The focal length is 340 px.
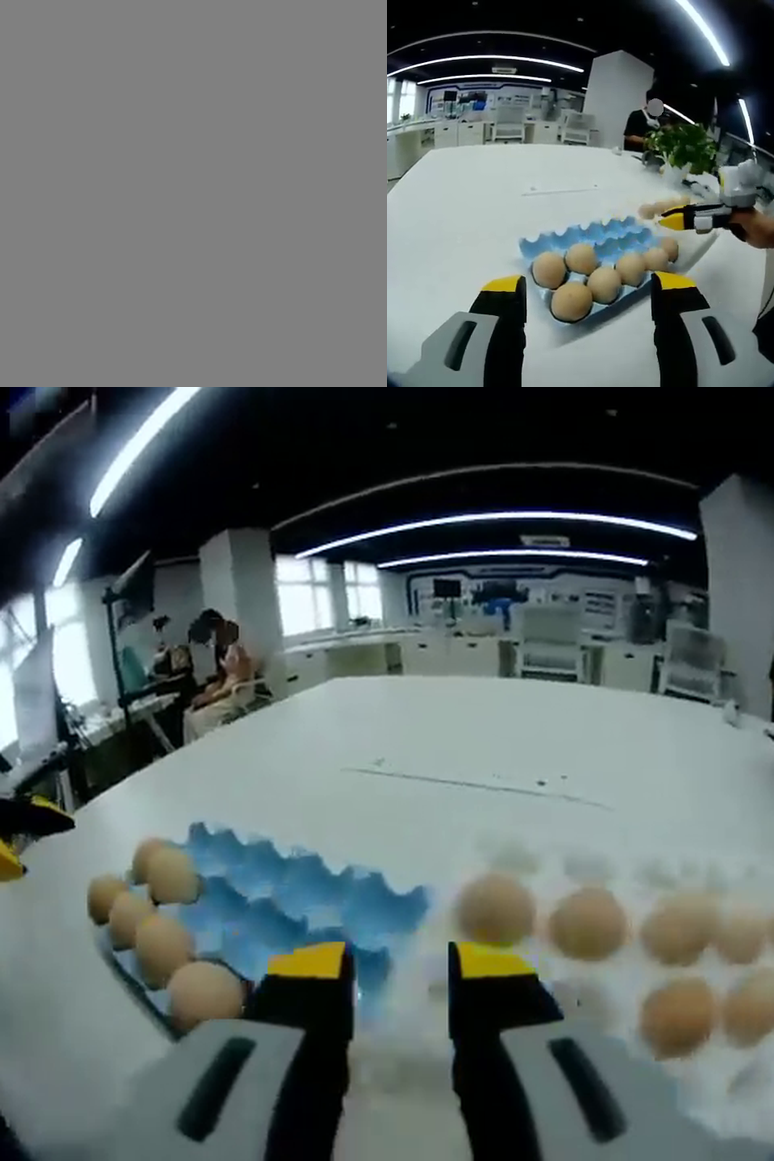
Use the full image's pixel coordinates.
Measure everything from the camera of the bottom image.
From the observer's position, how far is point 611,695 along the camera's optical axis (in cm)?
64.7

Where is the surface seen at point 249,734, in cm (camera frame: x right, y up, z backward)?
(-27.5, 8.0, -63.4)

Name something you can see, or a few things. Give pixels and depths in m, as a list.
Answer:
- blue egg tray (292, 897): 0.200 m

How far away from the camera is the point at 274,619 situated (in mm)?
3983

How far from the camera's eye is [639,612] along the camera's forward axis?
6.817 ft

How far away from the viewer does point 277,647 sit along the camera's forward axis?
4.088m

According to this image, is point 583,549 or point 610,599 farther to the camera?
point 610,599

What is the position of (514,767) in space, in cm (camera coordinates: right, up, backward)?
(14.9, 0.7, -37.4)

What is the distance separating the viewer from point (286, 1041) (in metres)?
0.048

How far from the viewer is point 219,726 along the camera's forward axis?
2013mm

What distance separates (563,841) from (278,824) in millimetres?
265

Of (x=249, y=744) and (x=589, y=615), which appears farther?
(x=589, y=615)

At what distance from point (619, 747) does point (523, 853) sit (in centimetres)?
29.0

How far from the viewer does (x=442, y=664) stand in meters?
2.464

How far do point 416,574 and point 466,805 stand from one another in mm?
7127

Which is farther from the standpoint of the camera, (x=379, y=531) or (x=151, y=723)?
(x=379, y=531)

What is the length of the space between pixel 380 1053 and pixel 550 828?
230 millimetres

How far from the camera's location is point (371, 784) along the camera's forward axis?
1.239ft
